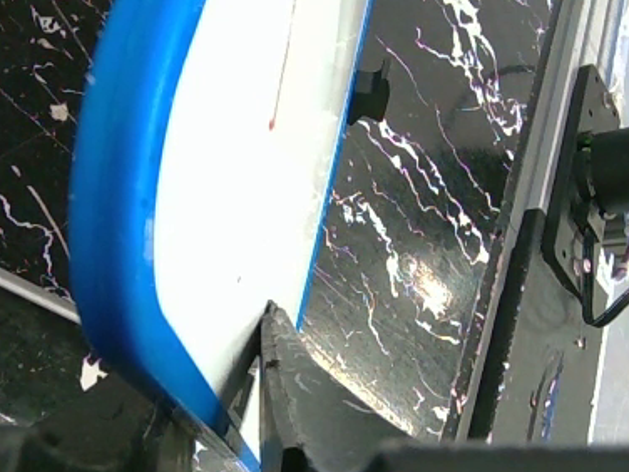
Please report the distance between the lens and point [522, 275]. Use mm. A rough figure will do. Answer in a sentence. I'd estimate 443 millimetres.
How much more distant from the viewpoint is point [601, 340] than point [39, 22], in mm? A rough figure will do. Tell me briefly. Something like 316 millimetres.
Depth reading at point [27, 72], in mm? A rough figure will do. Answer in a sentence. That's 203 millimetres.
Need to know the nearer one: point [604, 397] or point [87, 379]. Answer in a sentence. Point [87, 379] is nearer the lens.
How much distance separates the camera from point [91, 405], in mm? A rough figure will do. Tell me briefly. Depth: 89 millimetres.
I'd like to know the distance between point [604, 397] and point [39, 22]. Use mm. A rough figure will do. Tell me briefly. Close to 479 millimetres.
